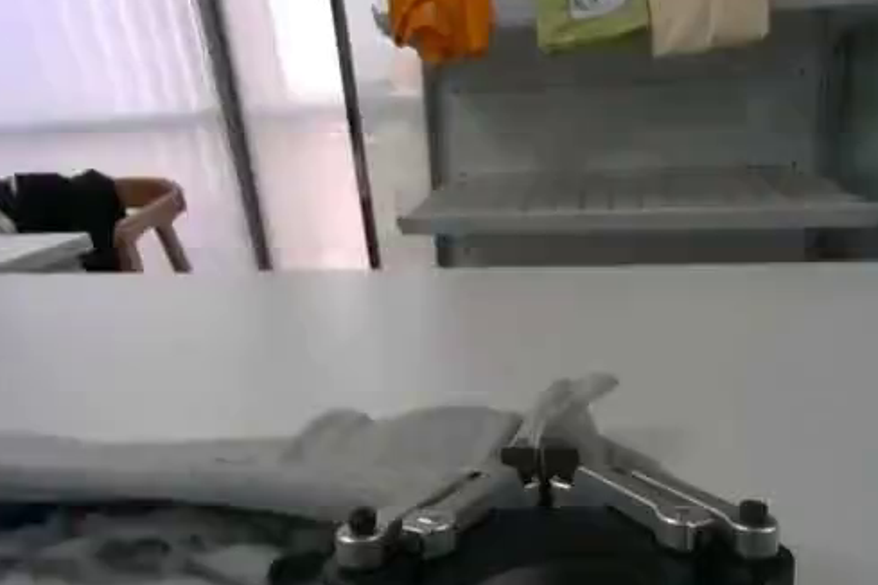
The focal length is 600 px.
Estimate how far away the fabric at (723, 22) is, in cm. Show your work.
Physical size ≈ 19.1 cm
Edges: (650, 22), (769, 22)
Size in the image = 769 - 650 = 119 px
Distance = focal length · physical size / size in the image = 600 · 19.1 / 119 = 96.3 cm
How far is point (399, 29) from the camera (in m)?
1.038
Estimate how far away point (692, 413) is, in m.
0.340
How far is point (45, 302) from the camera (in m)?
0.599
